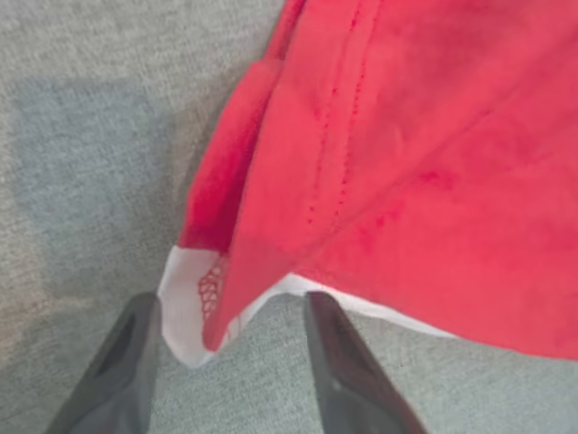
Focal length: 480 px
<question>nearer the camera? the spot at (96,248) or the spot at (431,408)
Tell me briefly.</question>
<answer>Looks like the spot at (96,248).</answer>
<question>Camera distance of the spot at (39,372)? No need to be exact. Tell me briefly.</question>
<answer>Approximately 4 in.</answer>
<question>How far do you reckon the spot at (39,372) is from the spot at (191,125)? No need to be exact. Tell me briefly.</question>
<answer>That's roughly 3 in.</answer>
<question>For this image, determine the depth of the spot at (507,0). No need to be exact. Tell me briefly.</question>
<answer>5 in.</answer>
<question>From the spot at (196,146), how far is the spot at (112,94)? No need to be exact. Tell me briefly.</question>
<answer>Estimated: 1 in.</answer>
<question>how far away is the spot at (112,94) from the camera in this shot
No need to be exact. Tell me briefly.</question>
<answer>Around 4 in.</answer>
